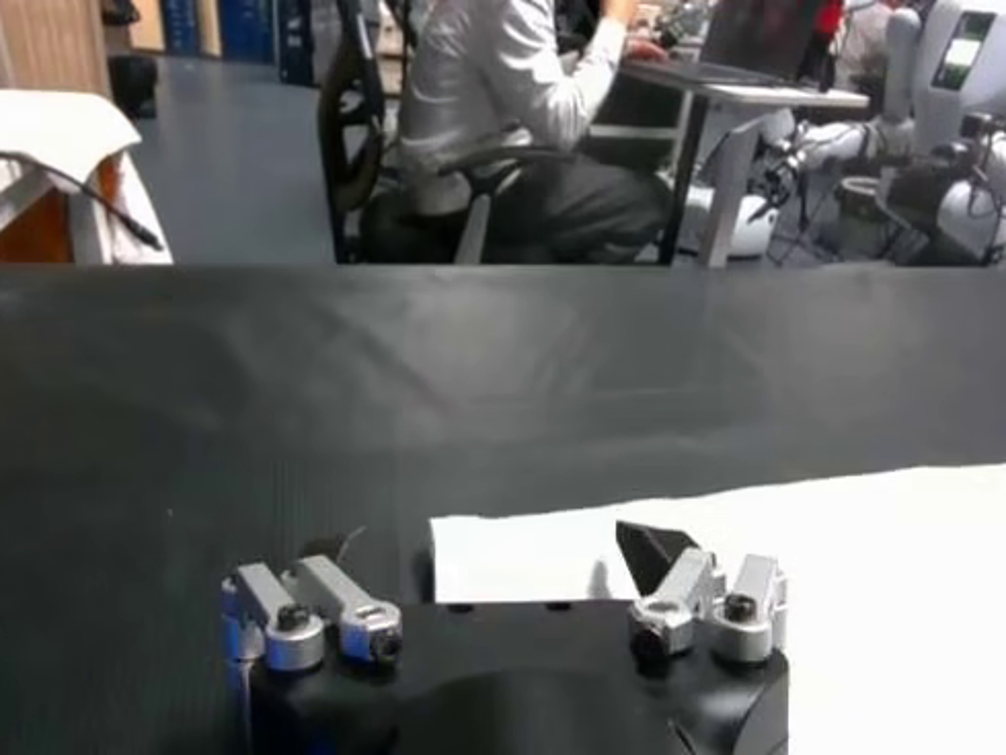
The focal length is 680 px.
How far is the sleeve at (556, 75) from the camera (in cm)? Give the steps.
Physical size ≈ 26.9 cm
Edge pixels: (479, 53), (609, 91)
Size in pixels = √((609 - 479)² + (91 - 53)²) = 135 px
Depth = focal length · physical size / size in pixels = 680 · 26.9 / 135 = 135.5 cm
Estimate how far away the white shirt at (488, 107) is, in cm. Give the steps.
Physical size ≈ 38.7 cm
Edge pixels: (408, 82), (582, 136)
Size in pixels = √((582 - 408)² + (136 - 82)²) = 182 px
Depth = focal length · physical size / size in pixels = 680 · 38.7 / 182 = 144.6 cm
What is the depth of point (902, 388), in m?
0.366
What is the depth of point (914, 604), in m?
0.239
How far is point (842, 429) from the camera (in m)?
0.331
